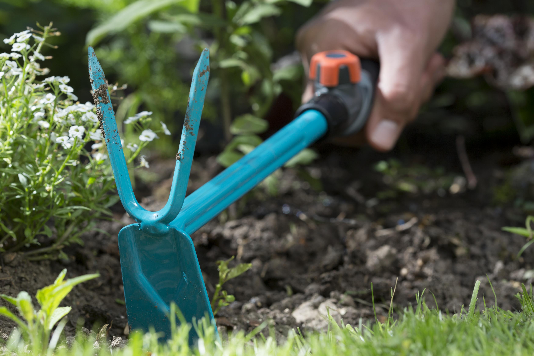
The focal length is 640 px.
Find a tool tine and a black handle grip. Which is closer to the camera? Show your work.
Tool tine: at (187, 138), depth ≈ 46.4 cm
Black handle grip: at (346, 101), depth ≈ 67.8 cm
Comparison: 46.4 < 67.8
Closer to the camera: tool tine
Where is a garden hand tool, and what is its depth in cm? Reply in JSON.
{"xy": [182, 215], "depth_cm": 48.7}
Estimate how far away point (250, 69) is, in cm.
70.9
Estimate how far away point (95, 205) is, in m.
0.52
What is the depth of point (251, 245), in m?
0.67
